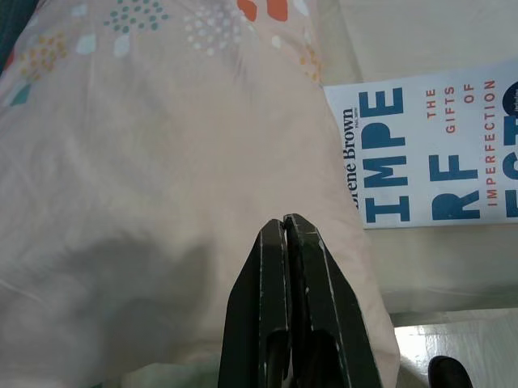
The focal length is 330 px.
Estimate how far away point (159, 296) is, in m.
0.224
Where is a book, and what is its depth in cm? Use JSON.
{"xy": [428, 153], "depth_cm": 31.6}
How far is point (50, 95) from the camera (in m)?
0.285
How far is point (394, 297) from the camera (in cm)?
32.8
